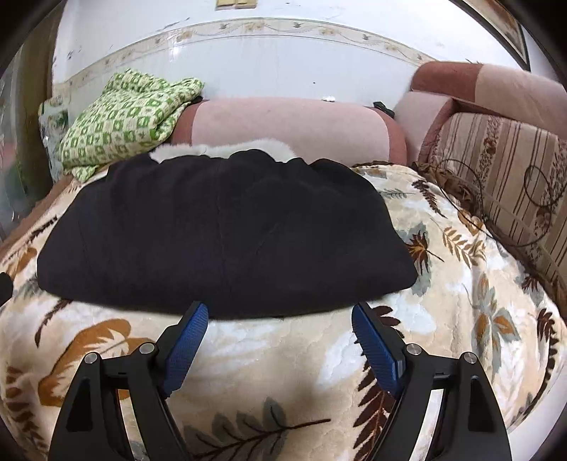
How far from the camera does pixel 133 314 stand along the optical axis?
0.616ft

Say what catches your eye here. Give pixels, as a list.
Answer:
- striped cushion [503, 177]

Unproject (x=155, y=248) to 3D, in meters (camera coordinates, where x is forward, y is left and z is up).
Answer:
(0.166, 0.107, -0.003)

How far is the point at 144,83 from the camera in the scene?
1.843 ft

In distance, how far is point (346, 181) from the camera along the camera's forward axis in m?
0.28

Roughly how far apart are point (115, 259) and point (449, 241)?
19.60 inches

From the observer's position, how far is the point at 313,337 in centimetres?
18.8

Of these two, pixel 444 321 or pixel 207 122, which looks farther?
pixel 207 122

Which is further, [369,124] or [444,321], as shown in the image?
[369,124]

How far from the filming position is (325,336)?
189 mm

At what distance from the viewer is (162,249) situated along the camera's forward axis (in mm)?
167

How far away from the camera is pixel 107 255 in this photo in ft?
0.51

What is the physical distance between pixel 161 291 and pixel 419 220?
405mm

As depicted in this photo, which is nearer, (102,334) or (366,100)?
(102,334)

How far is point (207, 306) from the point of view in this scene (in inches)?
6.98

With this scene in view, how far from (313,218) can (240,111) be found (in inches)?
21.46

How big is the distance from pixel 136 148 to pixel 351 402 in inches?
28.32

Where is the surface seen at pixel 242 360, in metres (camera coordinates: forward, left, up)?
(0.165, 0.032, -0.099)
